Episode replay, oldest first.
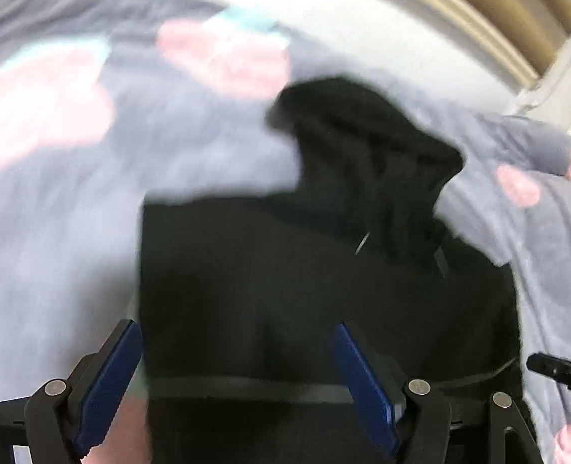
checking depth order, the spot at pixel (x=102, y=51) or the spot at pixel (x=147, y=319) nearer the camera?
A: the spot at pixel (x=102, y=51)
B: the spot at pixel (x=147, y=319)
B
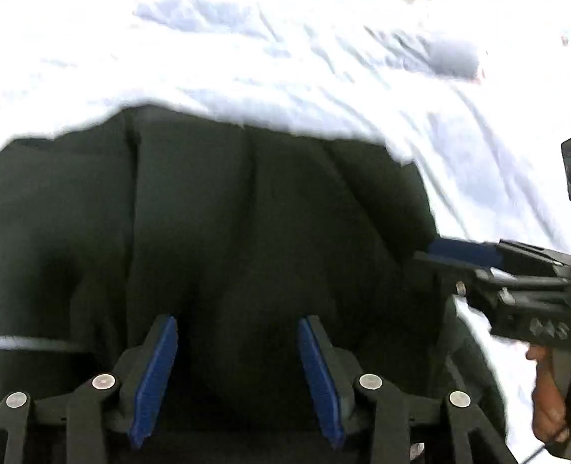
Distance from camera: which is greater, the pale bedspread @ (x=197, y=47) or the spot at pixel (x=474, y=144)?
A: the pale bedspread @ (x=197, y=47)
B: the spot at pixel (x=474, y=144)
B
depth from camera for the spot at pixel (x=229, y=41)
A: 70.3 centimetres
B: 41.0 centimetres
B
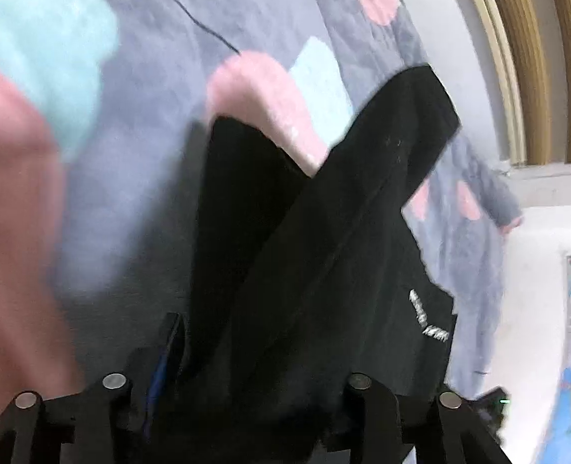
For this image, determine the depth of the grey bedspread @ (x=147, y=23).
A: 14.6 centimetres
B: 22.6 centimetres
A
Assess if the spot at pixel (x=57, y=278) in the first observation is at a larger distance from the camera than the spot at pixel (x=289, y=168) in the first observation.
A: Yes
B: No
B
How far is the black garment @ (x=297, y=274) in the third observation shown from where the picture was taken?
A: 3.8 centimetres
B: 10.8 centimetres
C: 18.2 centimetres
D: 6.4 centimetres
B
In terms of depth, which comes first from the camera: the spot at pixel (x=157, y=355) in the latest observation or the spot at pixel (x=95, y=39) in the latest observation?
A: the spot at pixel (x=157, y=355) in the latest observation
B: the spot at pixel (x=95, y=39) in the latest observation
A
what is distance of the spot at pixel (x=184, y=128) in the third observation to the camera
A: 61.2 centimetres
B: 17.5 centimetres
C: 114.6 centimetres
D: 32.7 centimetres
B
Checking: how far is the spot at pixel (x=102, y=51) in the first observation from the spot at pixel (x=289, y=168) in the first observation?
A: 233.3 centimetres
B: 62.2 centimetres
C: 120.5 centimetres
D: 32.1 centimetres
D
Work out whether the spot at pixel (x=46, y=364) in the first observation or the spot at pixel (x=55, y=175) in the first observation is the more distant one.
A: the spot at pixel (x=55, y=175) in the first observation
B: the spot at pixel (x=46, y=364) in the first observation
A
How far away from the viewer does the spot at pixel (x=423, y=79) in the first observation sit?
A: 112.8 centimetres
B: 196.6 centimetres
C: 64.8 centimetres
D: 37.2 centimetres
C
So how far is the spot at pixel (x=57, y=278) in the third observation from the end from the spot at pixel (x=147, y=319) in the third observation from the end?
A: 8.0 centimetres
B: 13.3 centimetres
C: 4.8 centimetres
A
